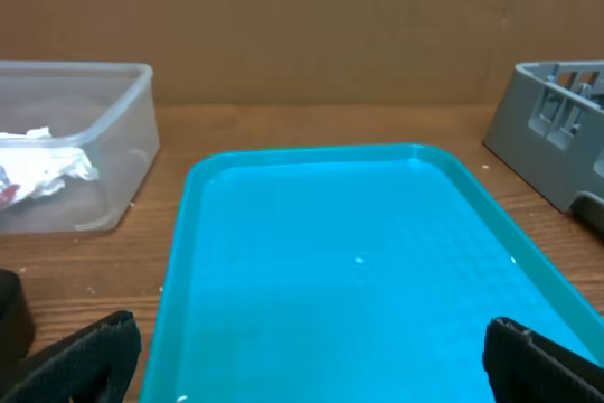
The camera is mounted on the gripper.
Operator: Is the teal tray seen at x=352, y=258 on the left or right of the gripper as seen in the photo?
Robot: The teal tray seen at x=352, y=258? right.
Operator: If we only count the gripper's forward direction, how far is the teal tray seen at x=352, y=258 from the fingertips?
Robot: Looks like 7.4in.
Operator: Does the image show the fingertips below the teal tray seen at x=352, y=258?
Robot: Yes.
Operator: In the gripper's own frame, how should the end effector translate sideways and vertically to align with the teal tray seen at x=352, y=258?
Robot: You'd move 1.3in to the right and 4.2in down.
